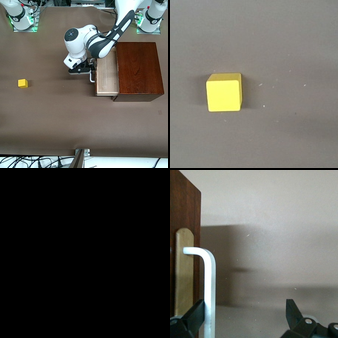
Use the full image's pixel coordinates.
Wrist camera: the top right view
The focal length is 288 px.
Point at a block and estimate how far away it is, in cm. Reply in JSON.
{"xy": [223, 92], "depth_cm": 43.1}
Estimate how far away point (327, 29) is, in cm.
44.9
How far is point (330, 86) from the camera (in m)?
0.478
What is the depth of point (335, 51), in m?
0.459
